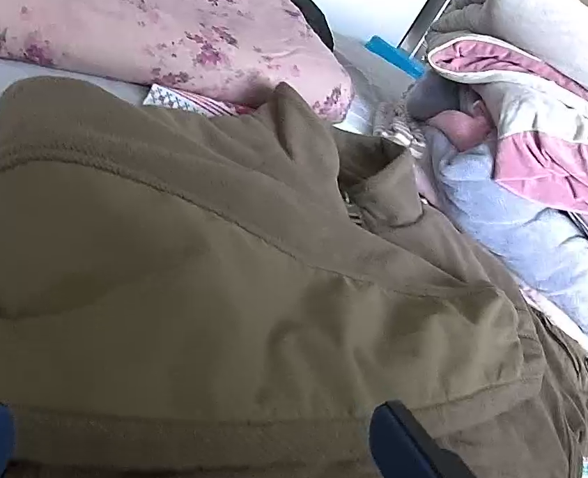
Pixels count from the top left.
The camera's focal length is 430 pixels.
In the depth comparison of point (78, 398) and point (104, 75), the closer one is point (78, 398).
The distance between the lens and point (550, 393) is 39.6 cm.
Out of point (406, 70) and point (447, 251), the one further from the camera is point (406, 70).
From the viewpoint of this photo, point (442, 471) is 8.0 cm away.
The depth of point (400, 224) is 42.8 cm.
